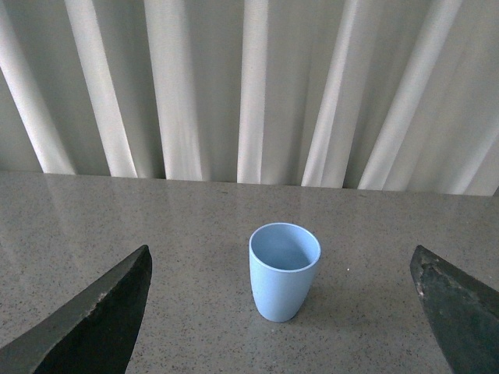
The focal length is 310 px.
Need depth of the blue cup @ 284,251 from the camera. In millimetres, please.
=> Somewhere near 397 mm.
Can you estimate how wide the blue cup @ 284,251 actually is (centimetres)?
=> That'd be about 6.9 cm.
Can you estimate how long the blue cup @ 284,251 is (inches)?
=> Best guess, 4.6 in.
